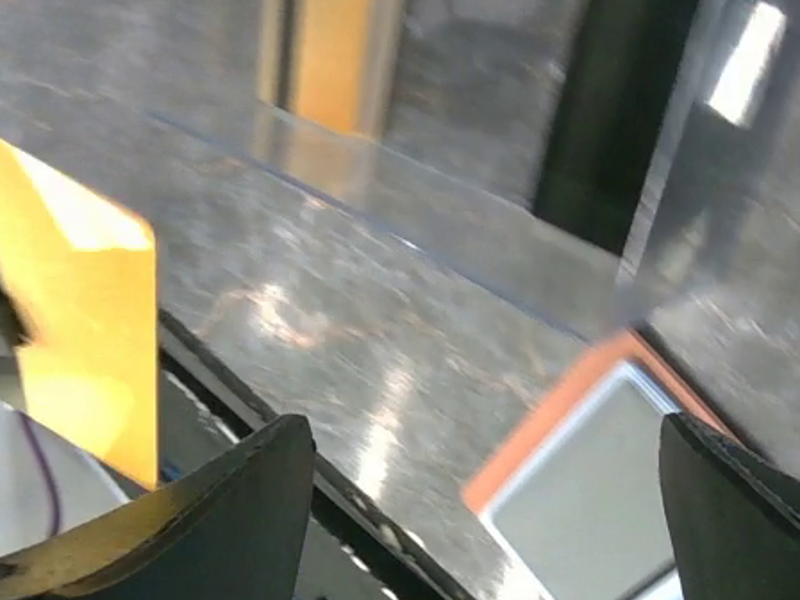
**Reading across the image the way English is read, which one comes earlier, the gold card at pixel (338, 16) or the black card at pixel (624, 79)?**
the gold card

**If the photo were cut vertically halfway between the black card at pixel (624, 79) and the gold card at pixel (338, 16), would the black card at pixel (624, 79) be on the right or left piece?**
right

